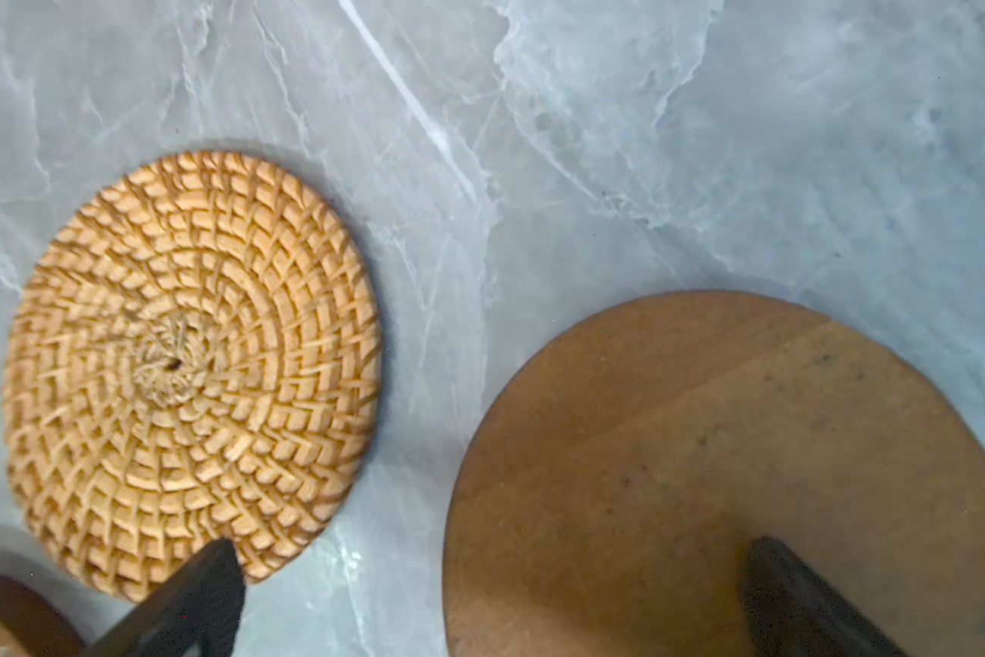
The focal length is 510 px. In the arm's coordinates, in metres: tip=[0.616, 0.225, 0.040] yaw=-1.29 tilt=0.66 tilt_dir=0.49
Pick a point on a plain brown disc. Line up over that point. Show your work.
Plain brown disc: at (695, 446)
Spot straight below the gripper: (503, 542)
Error right in the image ≈ 0.040 m
Error up in the image ≈ 0.019 m
Image right, in the arm's axes = (cos(yaw), sin(yaw)) = (cos(-1.29), sin(-1.29)) = (0.277, -0.961)
Image up, in the arm's axes = (-sin(yaw), cos(yaw)) = (0.961, 0.277)
Move = error right × image right + error up × image up = 0.040 × (0.277, -0.961) + 0.019 × (0.961, 0.277) = (0.029, -0.033) m
Target = tip + move = (0.616, 0.225) + (0.029, -0.033) = (0.645, 0.192) m
Distance to move = √(0.029² + (-0.033)²) = 0.044 m
Lined up already (within 0.02 m)? 0.044 ≥ 0.02, so no
